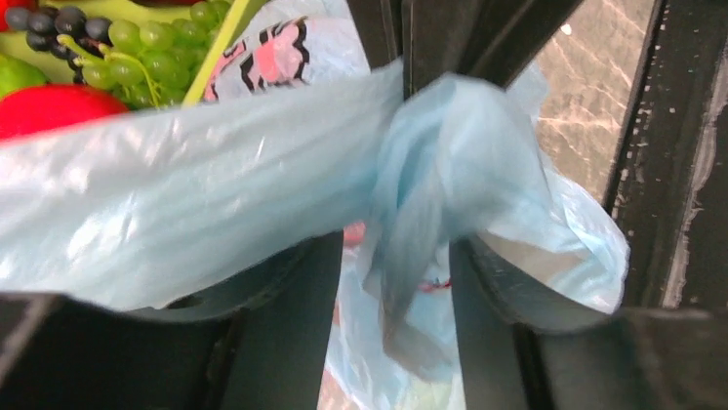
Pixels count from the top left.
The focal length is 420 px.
How far to the left or right of where the gripper is pointing is the green fruit at pixel (21, 75) (millimeters)?
Left by 259mm.
what sideways move puts the gripper in line with the lime-green tray at pixel (113, 7) (millimeters)?
Left by 242mm.
How far ahead of your fingertips is the lime-green tray at pixel (113, 7), counting only the way the gripper faces (millimeters)?
242mm.
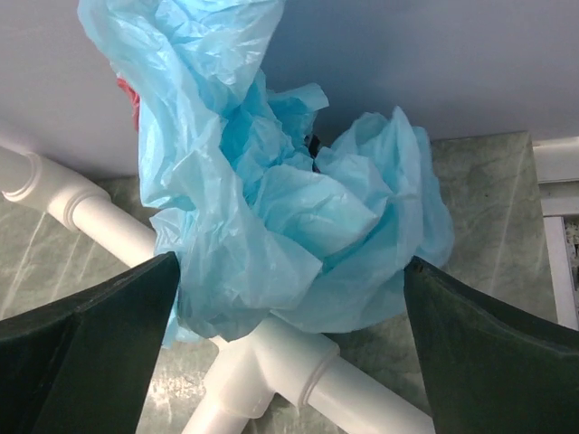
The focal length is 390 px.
How far to the left or right of where the gripper is pointing is the plastic bag at pixel (294, 239) (millimeters)?
Right by 3mm.
